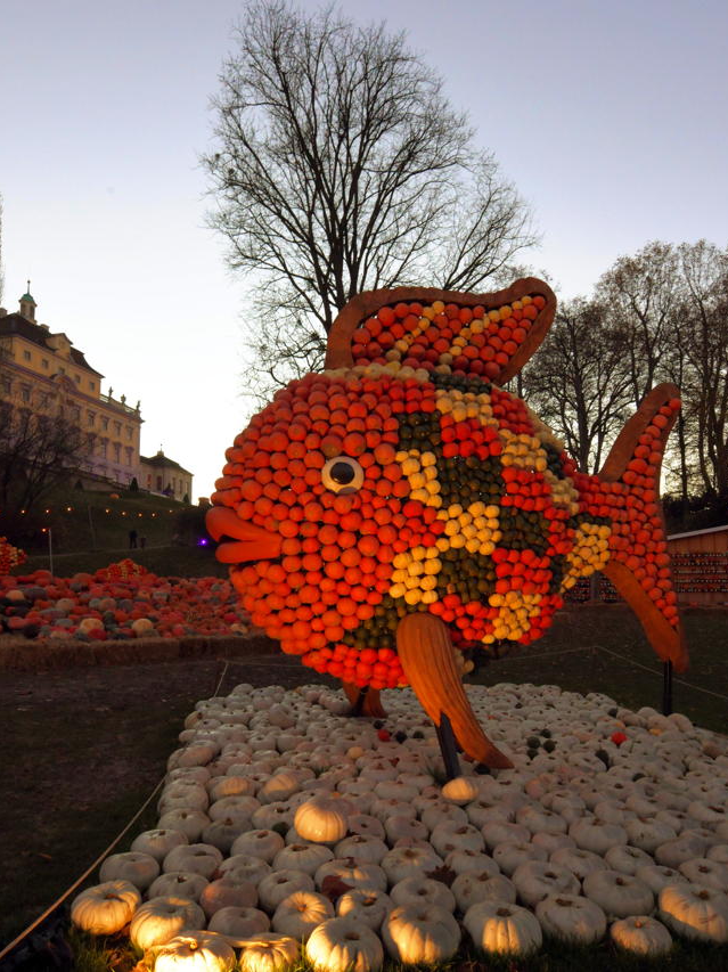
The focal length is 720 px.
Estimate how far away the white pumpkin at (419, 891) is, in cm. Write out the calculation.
Edges: (390, 892), (455, 900)
Actual size ≈ 27.2 cm
Size in the image = sqrt((455 - 390)^2 + (900 - 892)^2) = 65 px
Distance = focal length * actual size / size in the image = 720 * 27.2 / 65 = 301.3 cm
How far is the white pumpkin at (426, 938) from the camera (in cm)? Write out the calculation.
Edges: (381, 934), (462, 934)
Actual size ≈ 29.2 cm
Size in the image = 462 - 381 = 81 px
Distance = focal length * actual size / size in the image = 720 * 29.2 / 81 = 259.6 cm
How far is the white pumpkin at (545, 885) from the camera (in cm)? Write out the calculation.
Edges: (513, 883), (581, 884)
Actual size ≈ 28.6 cm
Size in the image = sqrt((581 - 513)^2 + (884 - 883)^2) = 68 px
Distance = focal length * actual size / size in the image = 720 * 28.6 / 68 = 302.8 cm
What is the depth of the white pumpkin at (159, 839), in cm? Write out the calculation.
Edges: (130, 849), (189, 840)
Actual size ≈ 28.5 cm
Size in the image = sqrt((189 - 130)^2 + (849 - 840)^2) = 60 px
Distance = focal length * actual size / size in the image = 720 * 28.5 / 60 = 342.0 cm
